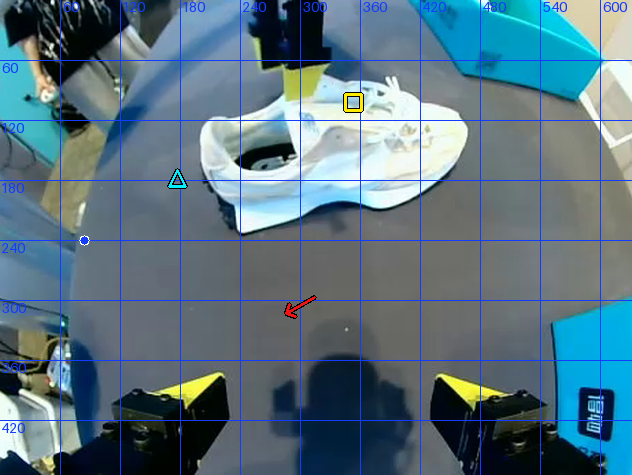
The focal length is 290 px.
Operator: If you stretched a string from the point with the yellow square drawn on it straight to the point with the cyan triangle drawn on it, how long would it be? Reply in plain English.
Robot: About 0.245 m, straight-line.
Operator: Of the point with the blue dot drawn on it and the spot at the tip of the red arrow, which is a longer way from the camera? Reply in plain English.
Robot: My answer is the point with the blue dot drawn on it.
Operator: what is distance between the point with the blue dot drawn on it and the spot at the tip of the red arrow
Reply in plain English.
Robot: Roughly 0.344 m in a straight line.
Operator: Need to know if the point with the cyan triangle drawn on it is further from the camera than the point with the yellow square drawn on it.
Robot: Yes.
